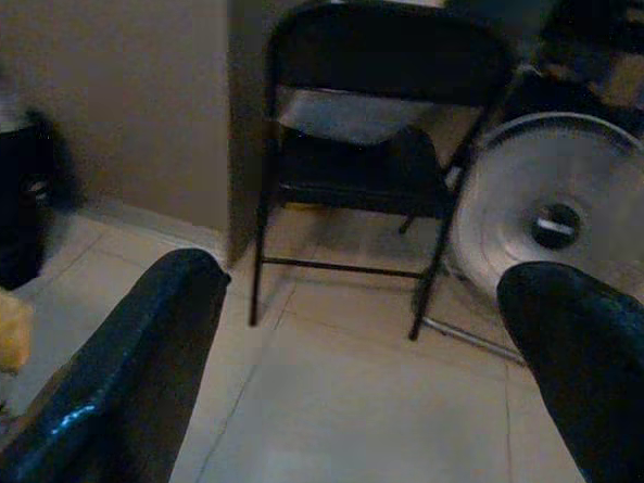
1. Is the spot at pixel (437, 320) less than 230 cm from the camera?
Yes
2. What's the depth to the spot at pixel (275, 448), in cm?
~82.5 cm
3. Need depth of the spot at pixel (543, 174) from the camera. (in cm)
~87.6 cm
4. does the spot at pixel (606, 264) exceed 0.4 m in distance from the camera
Yes
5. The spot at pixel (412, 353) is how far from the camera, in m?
~1.010 m
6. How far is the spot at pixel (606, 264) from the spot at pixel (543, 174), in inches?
~8.8 in
